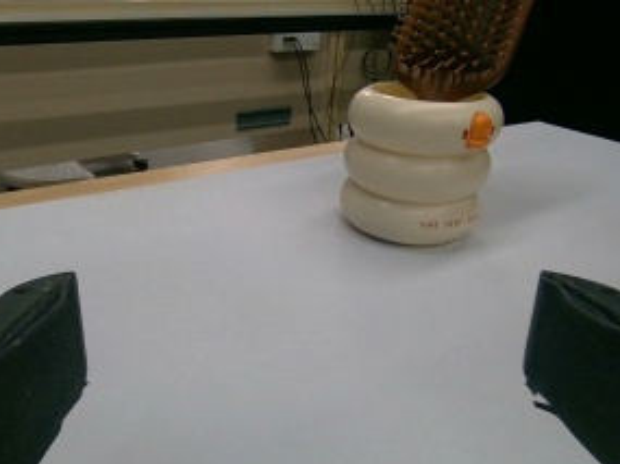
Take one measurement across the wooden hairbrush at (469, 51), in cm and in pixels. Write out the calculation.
True size ≈ 7.8 cm
Endpoints: (394, 51), (514, 51)
Size in pixels = 514 − 394 = 120 px
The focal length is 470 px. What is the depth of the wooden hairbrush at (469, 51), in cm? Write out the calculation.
Depth = focal length × true size / size in pixels = 470 × 7.8 / 120 = 30.6 cm
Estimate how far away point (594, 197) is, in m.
0.425
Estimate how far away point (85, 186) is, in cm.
48.4
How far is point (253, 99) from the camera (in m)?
1.576
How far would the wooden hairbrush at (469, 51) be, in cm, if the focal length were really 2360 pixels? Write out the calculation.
Depth = focal length × true size / size in pixels = 2360 × 7.8 / 120 = 153.4 cm
